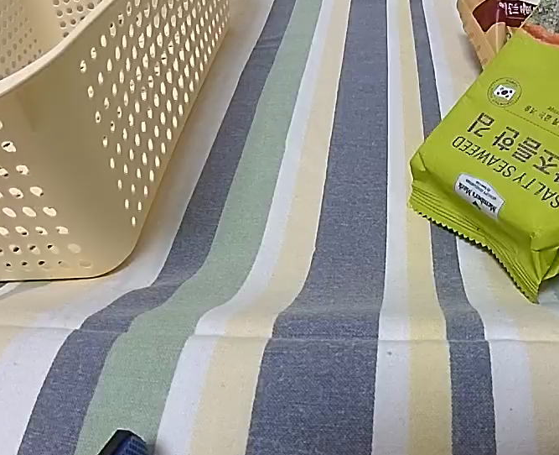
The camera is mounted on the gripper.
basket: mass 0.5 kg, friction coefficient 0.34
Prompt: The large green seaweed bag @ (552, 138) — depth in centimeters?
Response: Its depth is about 16.4 cm.

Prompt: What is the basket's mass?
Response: 0.5 kg

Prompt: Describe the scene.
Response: A cream basket with many holes sits at the left on a striped cloth in blue-grey, green, yellow and white. At the right is a bright green bag of salty seaweed, with other packaging behind it. A small dark object pokes in at the bottom edge.

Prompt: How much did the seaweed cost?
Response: Can't tell from the photo.

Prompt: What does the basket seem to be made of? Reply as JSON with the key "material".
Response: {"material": "plastic"}

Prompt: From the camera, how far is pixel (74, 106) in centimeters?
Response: Looks like 16.0 cm.

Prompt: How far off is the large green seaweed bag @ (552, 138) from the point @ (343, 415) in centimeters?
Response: Estimated: 12.4 cm.

